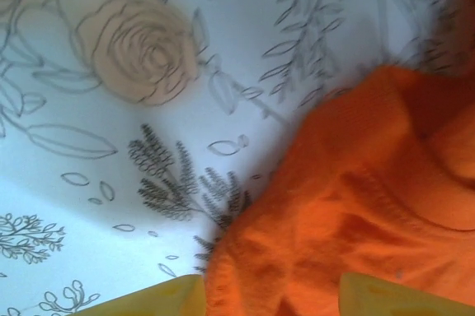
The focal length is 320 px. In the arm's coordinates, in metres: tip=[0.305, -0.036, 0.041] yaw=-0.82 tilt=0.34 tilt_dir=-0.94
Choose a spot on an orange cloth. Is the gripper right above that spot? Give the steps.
Orange cloth: pixel (424, 212)
Spot straight below the gripper: (260, 260)
Gap right in the picture ~ 0.051 m
Gap up in the picture ~ 0.014 m
Picture right, in the arm's axes = (cos(yaw), sin(yaw)) = (cos(-0.82), sin(-0.82)) = (0.682, -0.731)
Picture up, in the arm's axes = (-sin(yaw), cos(yaw)) = (0.731, 0.682)
Move = gap right * picture right + gap up * picture up = 0.051 * (0.682, -0.731) + 0.014 * (0.731, 0.682) = (0.045, -0.028) m
Goal = tip + move = (0.305, -0.036) + (0.045, -0.028) = (0.350, -0.064) m
Length of the move = sqrt(0.045**2 + (-0.028)**2) = 0.053 m
Lined up (within 0.02 m)? 0.053 >= 0.02, so no
